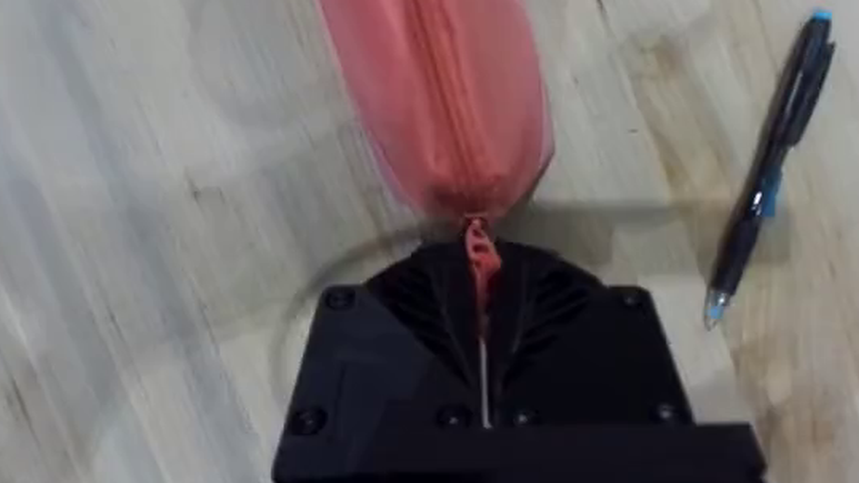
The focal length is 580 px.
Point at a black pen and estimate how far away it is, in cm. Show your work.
Position in the image: (805, 70)
Opposite edges: (710, 329), (827, 12)
Size in the image = sqrt((827 - 710)**2 + (329 - 12)**2) = 338 px
True size ~ 14.9 cm
Distance from the camera = focal length * true size / size in the image = 580 * 14.9 / 338 = 25.6 cm
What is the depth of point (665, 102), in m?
0.266
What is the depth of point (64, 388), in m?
0.290
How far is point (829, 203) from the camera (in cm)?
26.7
